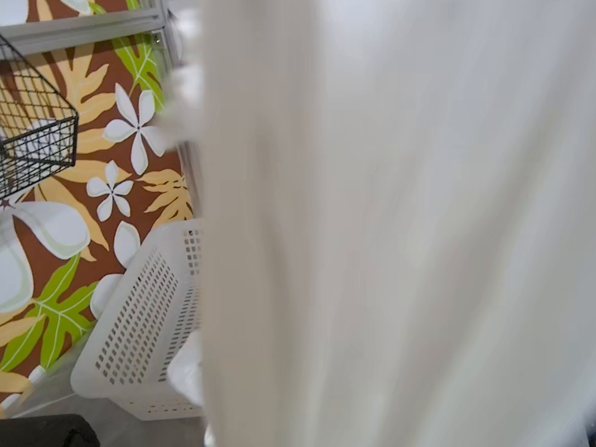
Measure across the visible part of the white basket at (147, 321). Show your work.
Real size ~ 23.4 cm
Opposite edges: (135, 254), (136, 416)
Size in the image = sqrt((136 - 135)**2 + (416 - 254)**2) = 162 px
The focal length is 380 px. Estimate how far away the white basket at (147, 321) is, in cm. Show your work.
Distance = focal length * real size / size in the image = 380 * 23.4 / 162 = 54.9 cm
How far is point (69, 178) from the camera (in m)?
0.583
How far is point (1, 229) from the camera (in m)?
0.500
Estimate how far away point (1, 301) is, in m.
0.515
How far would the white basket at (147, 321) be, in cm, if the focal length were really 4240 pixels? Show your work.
Distance = focal length * real size / size in the image = 4240 * 23.4 / 162 = 612.4 cm
